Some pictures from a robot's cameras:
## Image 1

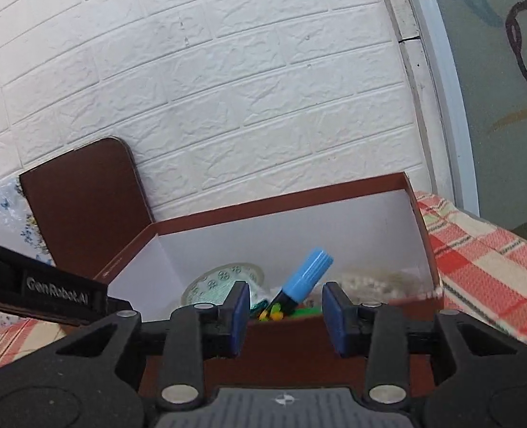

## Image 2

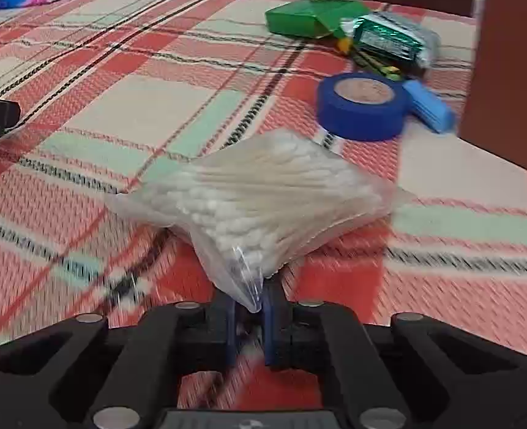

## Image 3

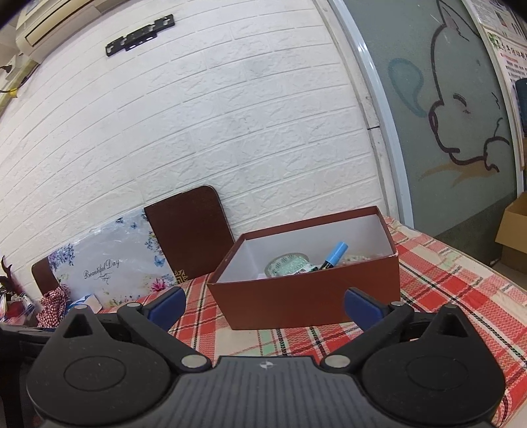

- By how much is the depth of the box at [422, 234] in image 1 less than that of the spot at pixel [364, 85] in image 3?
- 375 mm
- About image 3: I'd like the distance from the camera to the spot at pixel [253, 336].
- 367 mm
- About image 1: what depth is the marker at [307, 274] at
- 244 mm
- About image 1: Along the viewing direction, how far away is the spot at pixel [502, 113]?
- 554 mm
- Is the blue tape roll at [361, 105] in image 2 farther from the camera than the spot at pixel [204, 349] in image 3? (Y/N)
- N
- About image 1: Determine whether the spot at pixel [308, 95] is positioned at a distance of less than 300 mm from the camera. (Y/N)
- N
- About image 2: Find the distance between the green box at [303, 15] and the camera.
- 337 mm
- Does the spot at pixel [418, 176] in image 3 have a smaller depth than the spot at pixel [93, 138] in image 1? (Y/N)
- N
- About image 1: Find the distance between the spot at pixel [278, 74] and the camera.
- 524 mm
